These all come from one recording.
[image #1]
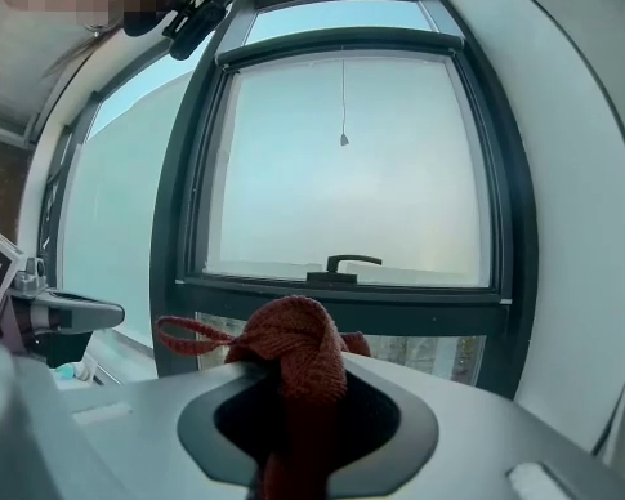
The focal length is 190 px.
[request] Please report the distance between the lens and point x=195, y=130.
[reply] 49.8 cm.
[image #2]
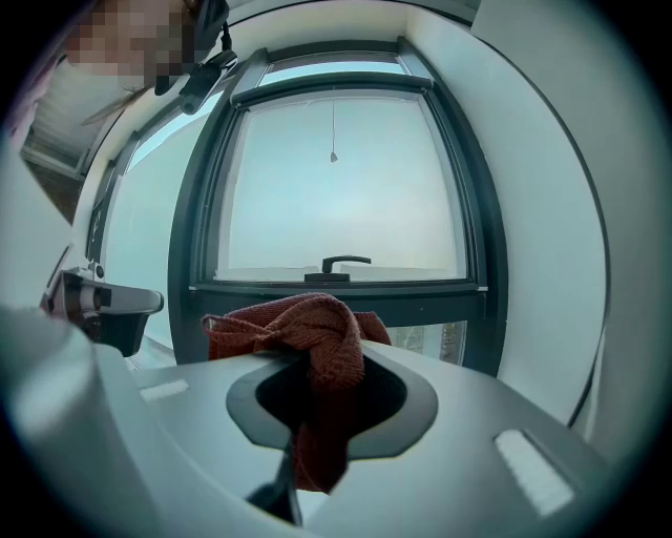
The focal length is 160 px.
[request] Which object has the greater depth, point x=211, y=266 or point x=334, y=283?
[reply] Point x=211, y=266.
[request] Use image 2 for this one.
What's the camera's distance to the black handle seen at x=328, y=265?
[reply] 40.2 cm.
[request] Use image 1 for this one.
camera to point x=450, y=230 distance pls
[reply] 43.4 cm.
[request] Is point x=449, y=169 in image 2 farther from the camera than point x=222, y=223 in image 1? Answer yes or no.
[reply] No.
